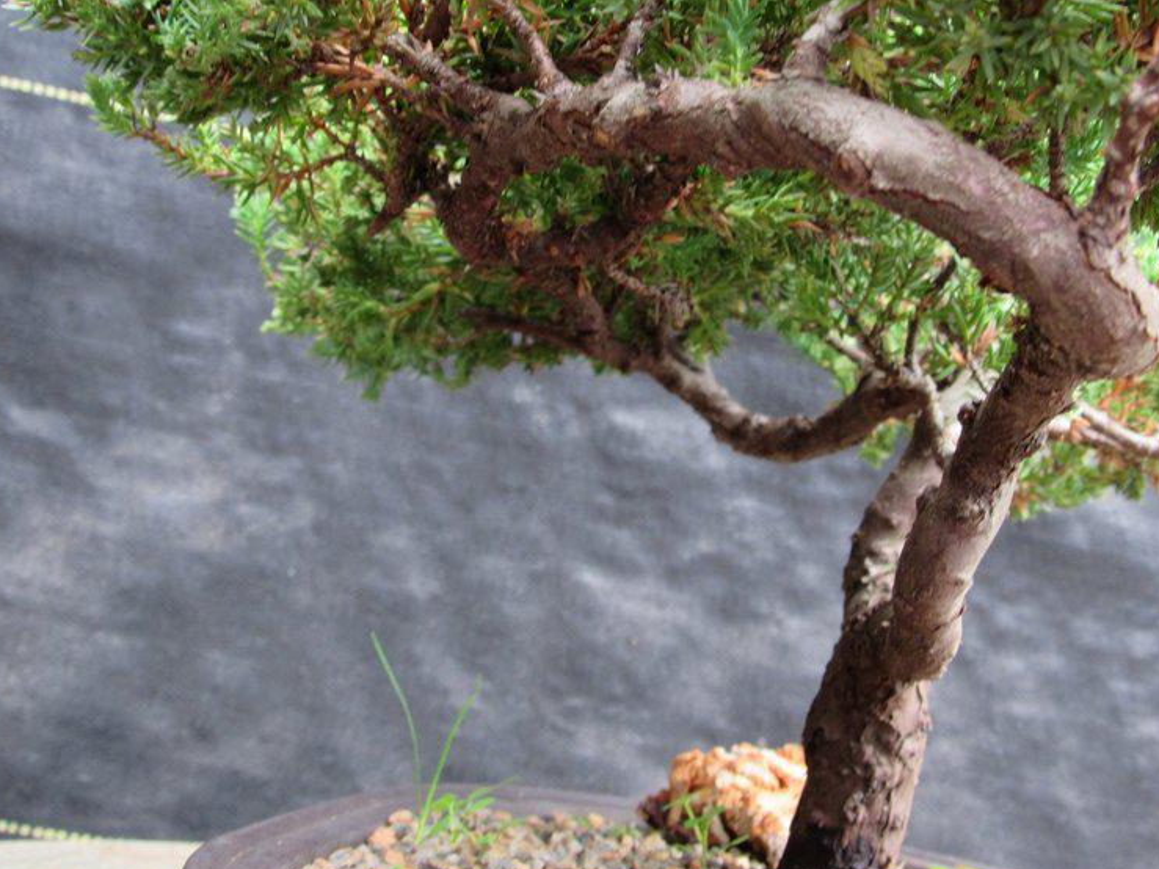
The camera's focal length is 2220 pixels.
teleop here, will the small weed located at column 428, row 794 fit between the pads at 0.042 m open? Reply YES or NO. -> YES
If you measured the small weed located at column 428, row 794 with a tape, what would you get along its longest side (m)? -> 0.062
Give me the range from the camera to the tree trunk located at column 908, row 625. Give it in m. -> 0.546
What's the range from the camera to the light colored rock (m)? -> 0.626
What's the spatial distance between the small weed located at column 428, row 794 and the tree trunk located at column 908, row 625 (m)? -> 0.158
